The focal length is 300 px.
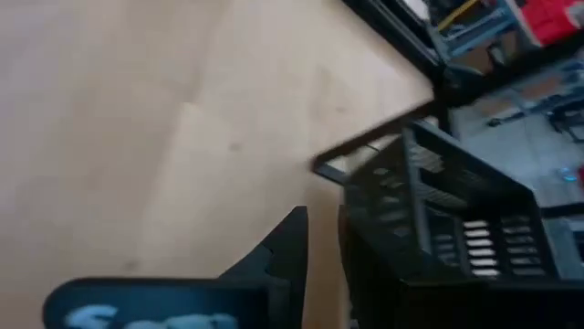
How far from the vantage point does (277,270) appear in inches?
2.37

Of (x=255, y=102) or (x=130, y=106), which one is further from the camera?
(x=255, y=102)

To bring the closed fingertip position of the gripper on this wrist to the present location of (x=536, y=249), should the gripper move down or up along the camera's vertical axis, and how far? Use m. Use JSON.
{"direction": "down", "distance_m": 0.040}

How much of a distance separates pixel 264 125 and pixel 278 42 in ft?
0.255

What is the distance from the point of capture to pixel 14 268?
105mm

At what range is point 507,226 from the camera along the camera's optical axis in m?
0.220

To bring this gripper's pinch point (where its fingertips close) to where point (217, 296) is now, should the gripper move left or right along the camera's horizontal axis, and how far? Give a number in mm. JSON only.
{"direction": "left", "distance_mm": 20}

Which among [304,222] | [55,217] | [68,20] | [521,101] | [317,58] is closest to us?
[304,222]

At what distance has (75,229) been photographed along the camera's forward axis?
4.68 inches

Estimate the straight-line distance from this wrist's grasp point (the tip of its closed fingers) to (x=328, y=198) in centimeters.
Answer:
10.5

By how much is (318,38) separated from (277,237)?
9.13 inches

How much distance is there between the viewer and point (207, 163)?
16.4 centimetres

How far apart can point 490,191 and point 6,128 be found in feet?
0.900

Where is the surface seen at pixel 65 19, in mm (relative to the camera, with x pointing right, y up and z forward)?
(-109, 70, 139)

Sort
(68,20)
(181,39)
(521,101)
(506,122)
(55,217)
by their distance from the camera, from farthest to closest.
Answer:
(506,122) > (521,101) > (181,39) > (68,20) > (55,217)

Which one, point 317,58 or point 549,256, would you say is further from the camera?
point 317,58

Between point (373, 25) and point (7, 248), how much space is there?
363 millimetres

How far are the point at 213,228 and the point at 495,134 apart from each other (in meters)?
3.960

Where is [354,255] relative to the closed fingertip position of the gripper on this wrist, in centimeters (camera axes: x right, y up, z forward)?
(0.7, -0.7, -2.4)

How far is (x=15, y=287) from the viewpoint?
4.09 inches

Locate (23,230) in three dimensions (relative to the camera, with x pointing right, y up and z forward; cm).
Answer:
(-10.1, -2.4, 10.9)

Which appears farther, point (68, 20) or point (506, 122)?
point (506, 122)

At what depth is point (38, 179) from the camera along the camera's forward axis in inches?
4.58

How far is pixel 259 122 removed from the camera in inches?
7.68

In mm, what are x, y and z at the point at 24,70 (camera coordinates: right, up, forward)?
(-114, 40, 124)

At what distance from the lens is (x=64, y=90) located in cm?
13.1

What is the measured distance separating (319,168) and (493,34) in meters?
3.191
